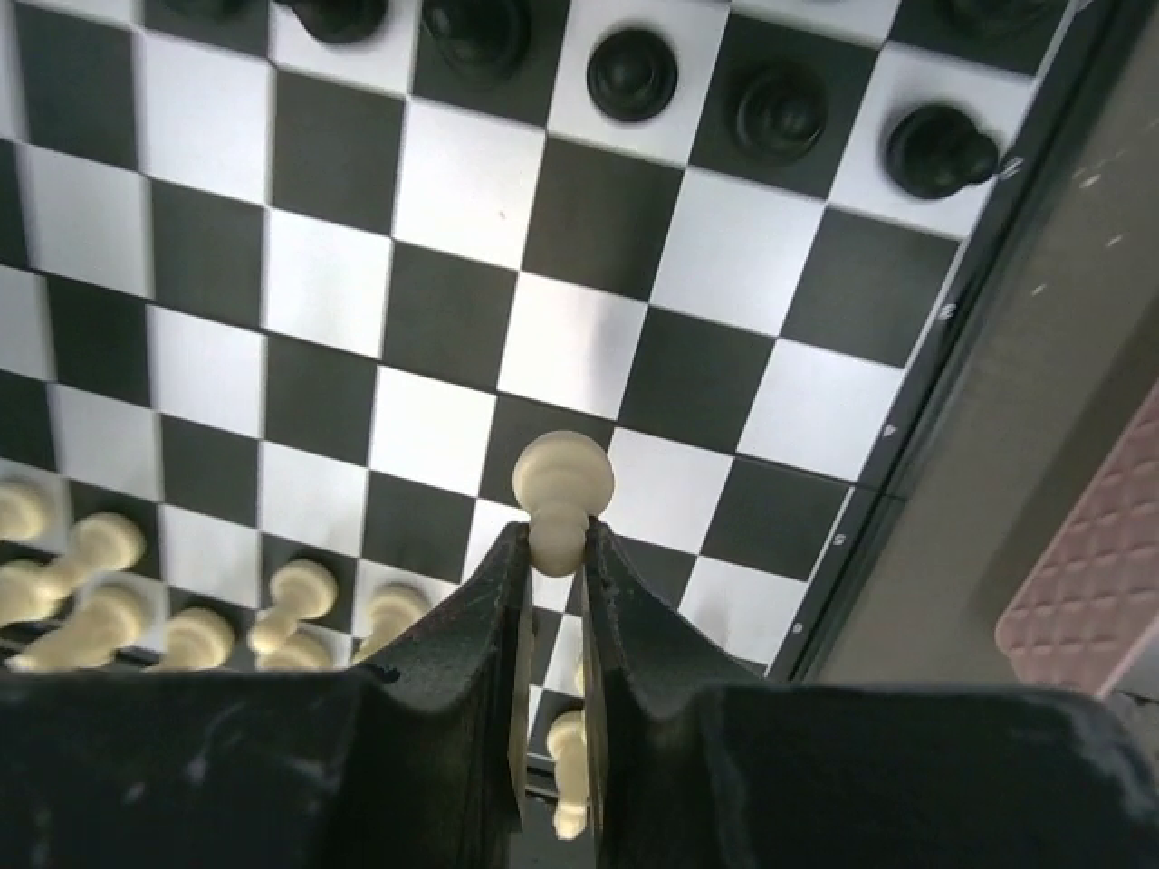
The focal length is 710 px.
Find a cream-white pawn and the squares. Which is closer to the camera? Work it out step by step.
Cream-white pawn: pixel (564, 478), depth ~ 13.9 cm
Squares: pixel (564, 218), depth ~ 18.2 cm
Compare the depths: 13.9 < 18.2
Answer: cream-white pawn
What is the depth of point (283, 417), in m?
0.218
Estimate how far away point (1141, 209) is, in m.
0.184
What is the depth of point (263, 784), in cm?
3.1
